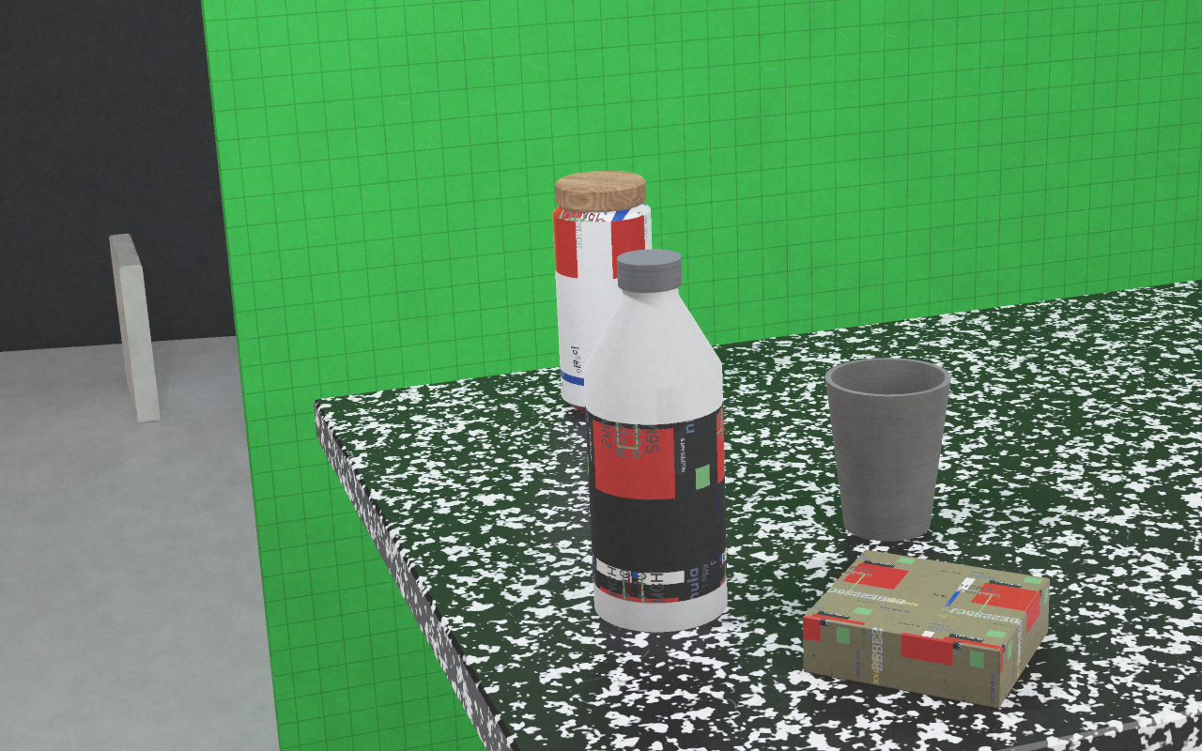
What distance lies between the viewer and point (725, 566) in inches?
35.69

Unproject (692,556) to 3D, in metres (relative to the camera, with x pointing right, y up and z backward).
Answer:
(0.043, -0.085, -0.882)

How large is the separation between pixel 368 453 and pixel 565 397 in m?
0.138

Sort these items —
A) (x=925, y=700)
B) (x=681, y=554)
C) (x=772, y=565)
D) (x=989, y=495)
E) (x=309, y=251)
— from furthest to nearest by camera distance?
(x=309, y=251)
(x=989, y=495)
(x=772, y=565)
(x=681, y=554)
(x=925, y=700)

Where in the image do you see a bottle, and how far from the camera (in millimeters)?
(655,456), 863 millimeters

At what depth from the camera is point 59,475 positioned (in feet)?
9.973

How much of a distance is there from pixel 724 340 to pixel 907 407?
0.760 meters

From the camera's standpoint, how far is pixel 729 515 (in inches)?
40.34

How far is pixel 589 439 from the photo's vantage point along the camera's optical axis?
2.904 ft

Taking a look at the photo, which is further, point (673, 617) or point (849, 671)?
point (673, 617)

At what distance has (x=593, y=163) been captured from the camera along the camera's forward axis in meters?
1.621

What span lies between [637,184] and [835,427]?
0.253 m

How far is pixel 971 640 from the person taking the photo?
0.805 m

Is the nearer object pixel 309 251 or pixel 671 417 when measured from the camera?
pixel 671 417

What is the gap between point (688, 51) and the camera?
1619 mm

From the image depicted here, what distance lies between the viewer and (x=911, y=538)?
0.984 meters

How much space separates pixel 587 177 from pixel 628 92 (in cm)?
45.0

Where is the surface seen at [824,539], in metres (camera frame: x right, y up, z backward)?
(0.117, -0.086, -0.988)
